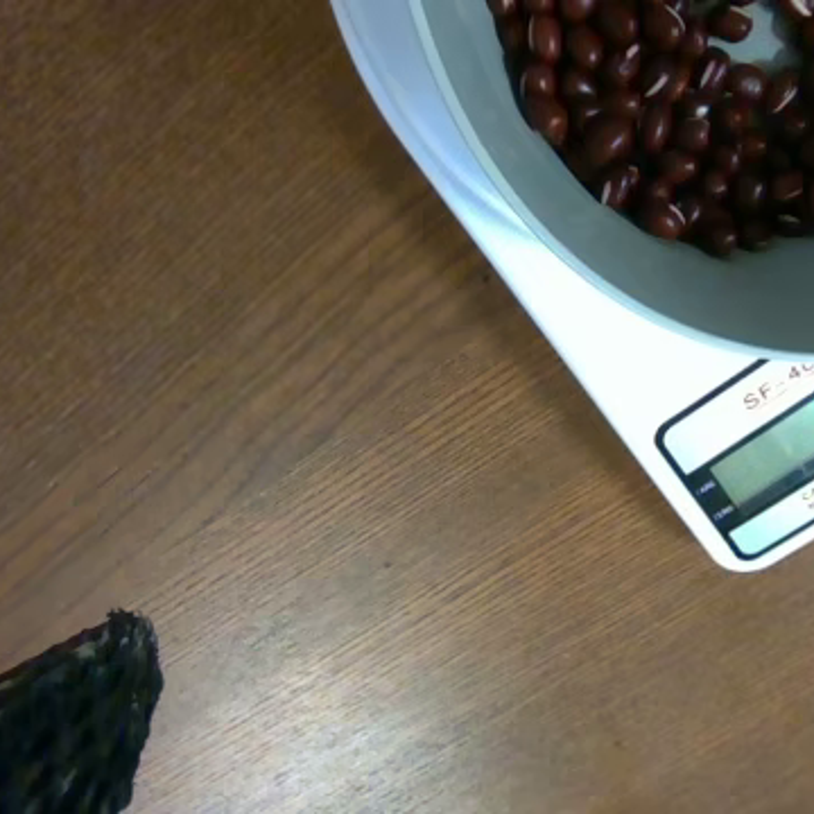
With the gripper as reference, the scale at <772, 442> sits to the right.
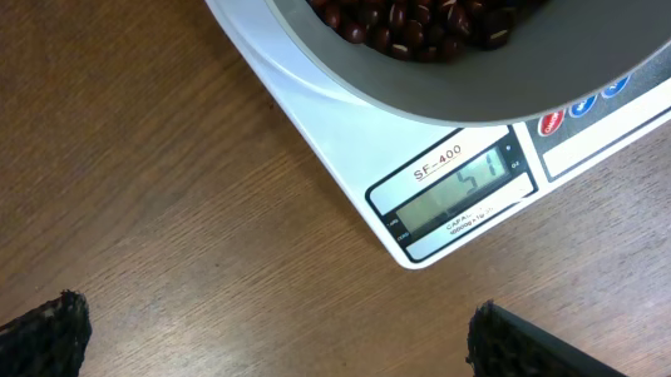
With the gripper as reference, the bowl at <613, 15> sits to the right.
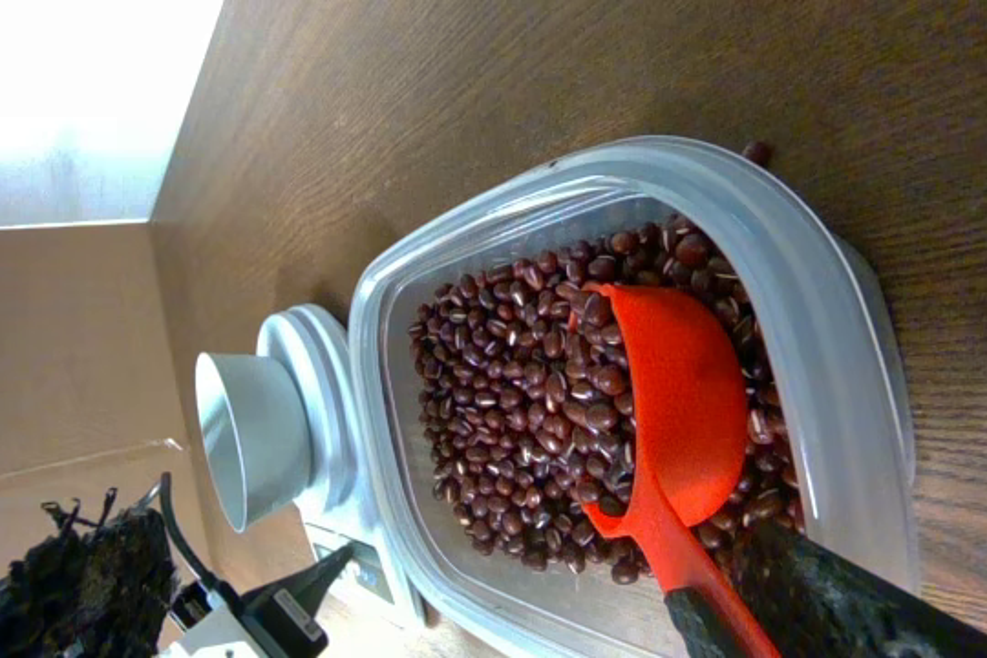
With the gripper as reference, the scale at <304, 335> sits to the left.
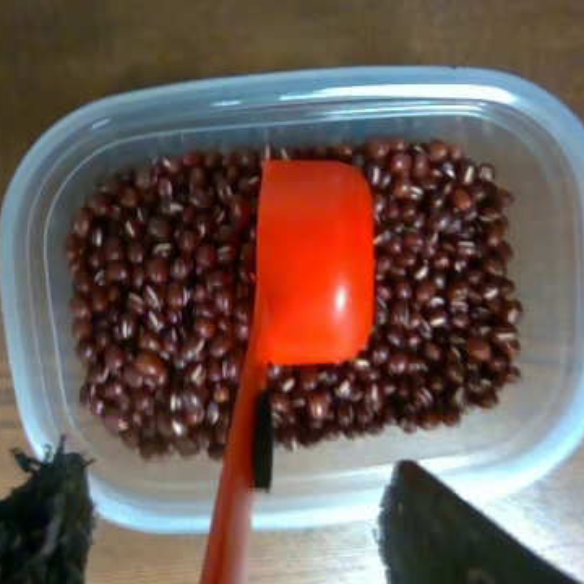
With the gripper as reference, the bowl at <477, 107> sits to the right.
